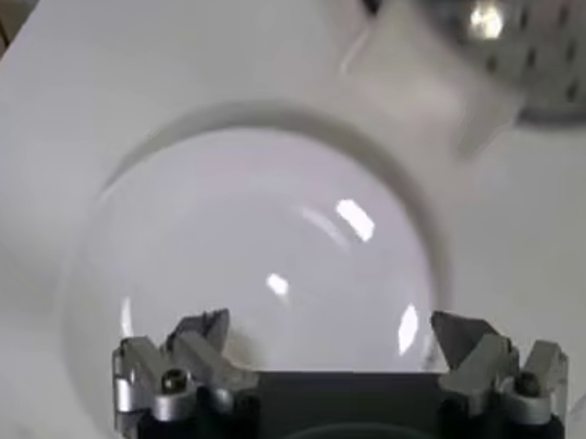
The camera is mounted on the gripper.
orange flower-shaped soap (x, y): Not visible.
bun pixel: Not in frame.
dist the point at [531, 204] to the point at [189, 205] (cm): 30
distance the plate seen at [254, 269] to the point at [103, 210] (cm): 14
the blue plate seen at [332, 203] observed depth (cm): Can't see any blue plate.
